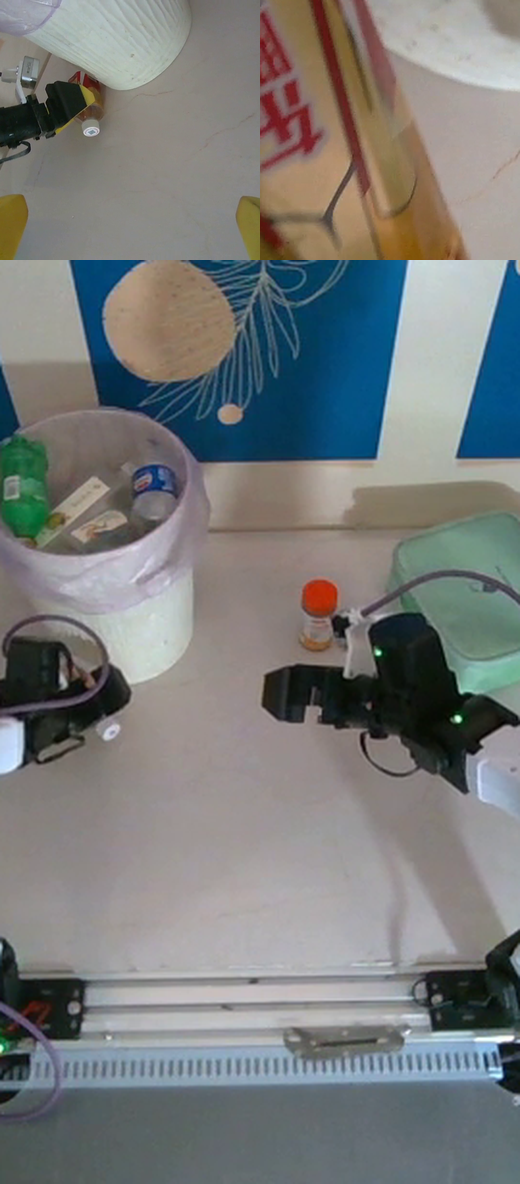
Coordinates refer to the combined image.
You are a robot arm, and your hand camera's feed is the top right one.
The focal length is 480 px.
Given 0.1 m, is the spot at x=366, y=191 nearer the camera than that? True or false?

true

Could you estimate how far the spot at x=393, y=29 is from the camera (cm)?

12.6 cm

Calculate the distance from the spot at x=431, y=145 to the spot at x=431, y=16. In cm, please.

5.2 cm

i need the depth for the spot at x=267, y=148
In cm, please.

7.0 cm

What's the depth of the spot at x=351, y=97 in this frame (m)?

0.077 m

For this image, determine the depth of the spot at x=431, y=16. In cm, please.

10.8 cm

